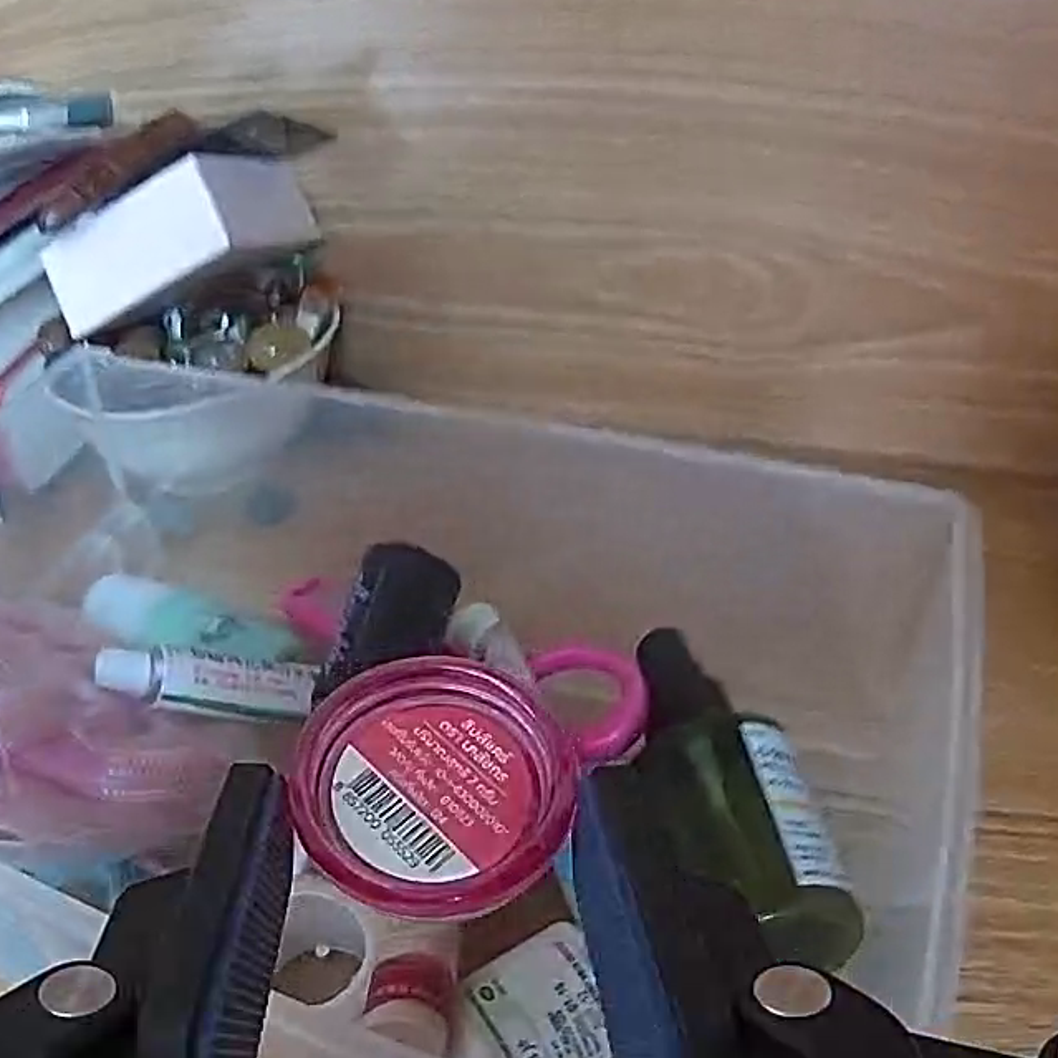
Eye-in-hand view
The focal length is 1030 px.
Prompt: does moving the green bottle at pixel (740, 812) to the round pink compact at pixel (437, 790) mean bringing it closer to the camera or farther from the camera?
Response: Closer.

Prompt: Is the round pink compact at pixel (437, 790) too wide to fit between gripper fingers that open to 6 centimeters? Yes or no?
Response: No.

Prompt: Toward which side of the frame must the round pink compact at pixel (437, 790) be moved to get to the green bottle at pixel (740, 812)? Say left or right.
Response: Right.

